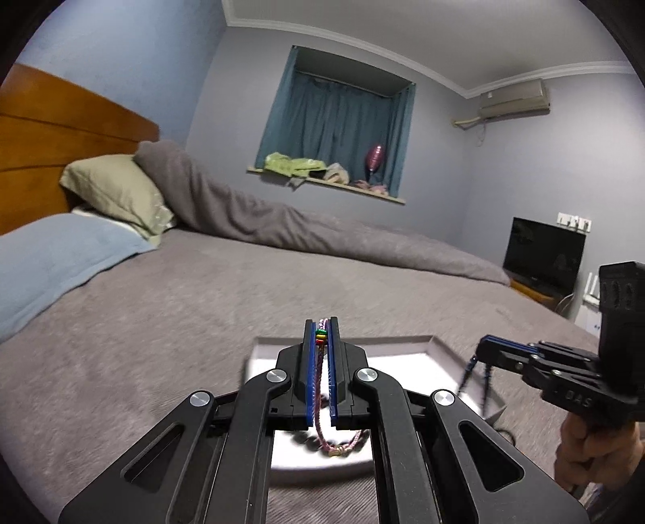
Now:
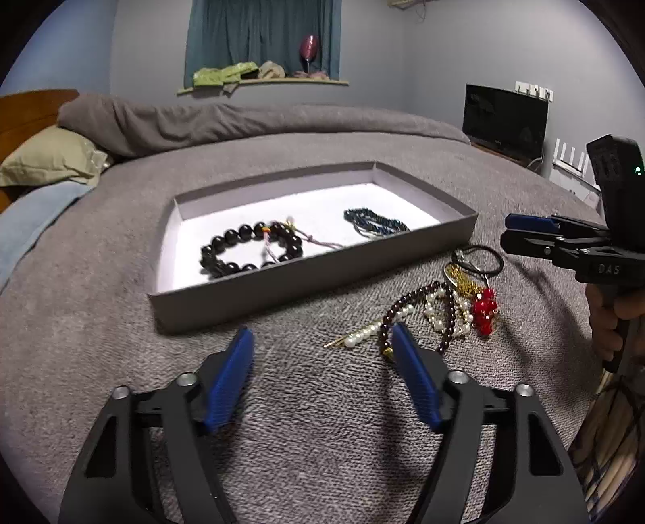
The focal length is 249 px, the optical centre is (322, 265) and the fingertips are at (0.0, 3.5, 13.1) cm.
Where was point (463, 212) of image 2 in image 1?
[497, 403]
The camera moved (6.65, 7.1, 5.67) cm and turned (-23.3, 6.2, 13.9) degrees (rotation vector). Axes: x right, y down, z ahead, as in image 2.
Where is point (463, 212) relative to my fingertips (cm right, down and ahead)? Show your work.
Match in image 1: (497, 403)
Lens distortion: too large to triangulate
Estimated depth ≈ 23.3 cm
Right of the camera ≈ 15.3 cm
Down from the camera ≈ -5.8 cm
Offset = (right, down, depth) - fingertips = (15.3, -5.8, 23.3) - (0.0, 3.5, 13.1) = (15.3, -9.3, 10.2) cm
Is that point where the fingertips would close? no
